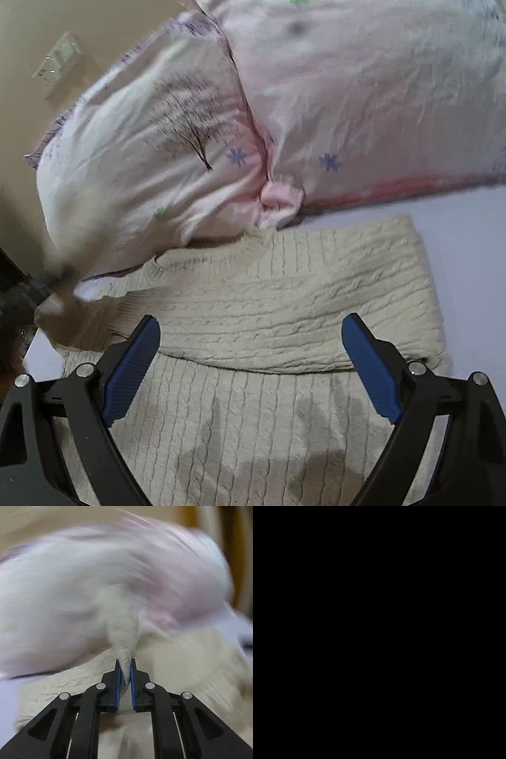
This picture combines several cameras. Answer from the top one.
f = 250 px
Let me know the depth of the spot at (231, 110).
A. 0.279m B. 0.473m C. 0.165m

A

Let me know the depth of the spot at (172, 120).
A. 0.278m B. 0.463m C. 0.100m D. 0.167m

A

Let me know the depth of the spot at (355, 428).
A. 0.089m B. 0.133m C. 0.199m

B

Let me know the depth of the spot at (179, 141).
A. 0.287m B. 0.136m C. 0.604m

A

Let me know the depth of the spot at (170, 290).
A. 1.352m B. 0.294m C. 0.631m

B

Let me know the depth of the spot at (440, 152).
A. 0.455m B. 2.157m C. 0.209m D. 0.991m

C

